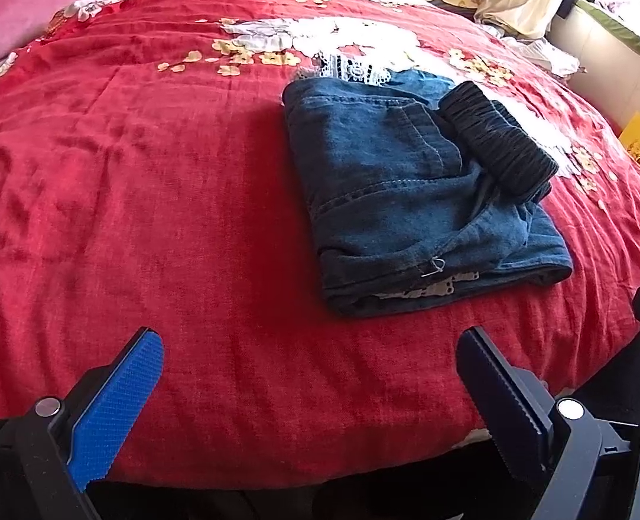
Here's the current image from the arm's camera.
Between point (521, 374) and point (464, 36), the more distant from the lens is point (464, 36).
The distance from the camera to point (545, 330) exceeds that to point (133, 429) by 6.0 centimetres.
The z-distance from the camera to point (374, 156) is 19.2 centimetres.
